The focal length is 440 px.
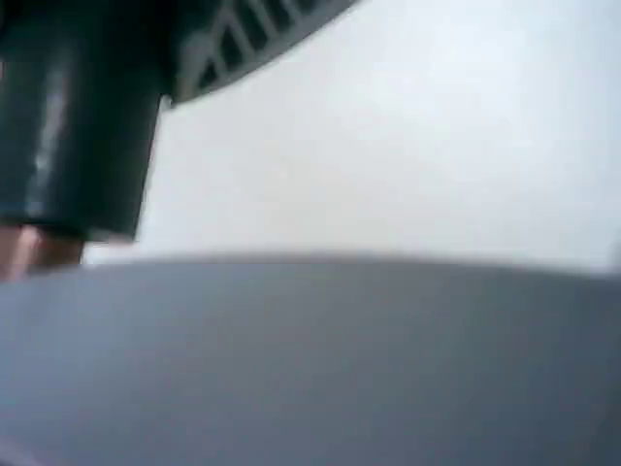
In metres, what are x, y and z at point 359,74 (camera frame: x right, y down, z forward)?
(0.014, -0.040, 0.115)

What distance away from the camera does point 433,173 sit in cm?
13.3

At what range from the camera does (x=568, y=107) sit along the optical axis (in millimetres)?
113

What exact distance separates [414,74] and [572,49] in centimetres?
3.6

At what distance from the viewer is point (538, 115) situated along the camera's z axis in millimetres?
116

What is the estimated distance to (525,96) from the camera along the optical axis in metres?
0.113

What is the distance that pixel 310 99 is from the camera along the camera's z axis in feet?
0.401

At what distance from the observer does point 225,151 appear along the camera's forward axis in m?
0.141

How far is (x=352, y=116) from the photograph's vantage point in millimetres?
124

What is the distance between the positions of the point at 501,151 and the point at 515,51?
0.094 ft

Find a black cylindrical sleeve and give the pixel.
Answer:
(82, 127)

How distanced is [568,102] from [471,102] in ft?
0.077

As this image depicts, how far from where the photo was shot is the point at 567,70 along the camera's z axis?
0.350 feet

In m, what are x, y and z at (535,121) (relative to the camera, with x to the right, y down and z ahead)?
(0.061, -0.028, 0.117)

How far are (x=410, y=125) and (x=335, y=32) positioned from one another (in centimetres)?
3.3
